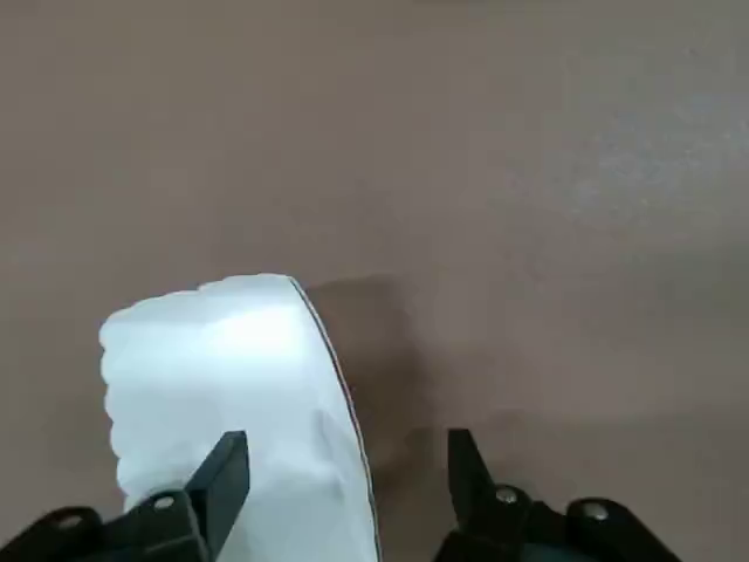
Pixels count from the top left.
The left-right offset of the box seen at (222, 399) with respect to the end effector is 4.2 centimetres left.
